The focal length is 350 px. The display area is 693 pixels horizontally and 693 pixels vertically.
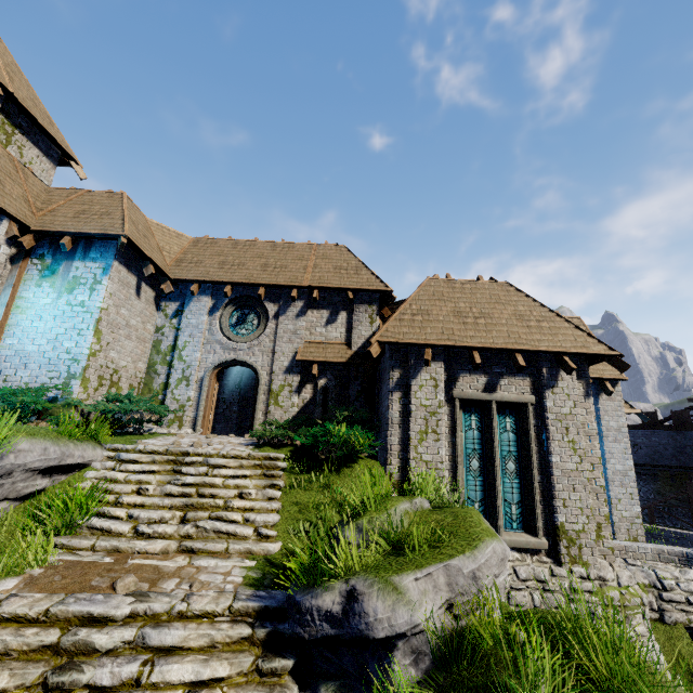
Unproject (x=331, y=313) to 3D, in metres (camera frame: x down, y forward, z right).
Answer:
(-1.33, 13.98, -0.59)

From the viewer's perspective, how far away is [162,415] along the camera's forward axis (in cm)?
1079

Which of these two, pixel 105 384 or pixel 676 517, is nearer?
pixel 105 384

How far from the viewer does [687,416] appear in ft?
88.8

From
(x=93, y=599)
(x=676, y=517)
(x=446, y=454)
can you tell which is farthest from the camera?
(x=676, y=517)

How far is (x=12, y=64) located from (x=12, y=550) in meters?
20.1

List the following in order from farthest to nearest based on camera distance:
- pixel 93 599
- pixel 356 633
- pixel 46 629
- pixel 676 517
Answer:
pixel 676 517, pixel 93 599, pixel 46 629, pixel 356 633

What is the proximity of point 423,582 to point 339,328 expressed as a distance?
1026 cm

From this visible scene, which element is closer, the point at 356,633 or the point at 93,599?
the point at 356,633

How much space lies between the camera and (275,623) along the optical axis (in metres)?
4.82

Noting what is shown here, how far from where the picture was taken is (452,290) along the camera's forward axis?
40.1 ft

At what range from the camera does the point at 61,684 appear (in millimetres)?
3797

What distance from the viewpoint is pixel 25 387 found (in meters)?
10.1

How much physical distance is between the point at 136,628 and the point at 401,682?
3.35m

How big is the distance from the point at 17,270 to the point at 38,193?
12.6 ft

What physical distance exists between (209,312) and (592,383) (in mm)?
15085

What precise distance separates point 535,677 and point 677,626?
9.45 meters

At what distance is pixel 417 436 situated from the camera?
9.56m

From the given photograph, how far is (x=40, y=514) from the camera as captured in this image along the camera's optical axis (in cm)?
616

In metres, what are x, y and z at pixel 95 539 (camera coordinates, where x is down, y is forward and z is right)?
(3.49, 6.26, -4.53)

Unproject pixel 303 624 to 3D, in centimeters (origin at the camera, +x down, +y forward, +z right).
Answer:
(344, 430, -53)

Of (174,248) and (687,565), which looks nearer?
(687,565)

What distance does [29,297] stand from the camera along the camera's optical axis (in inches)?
429
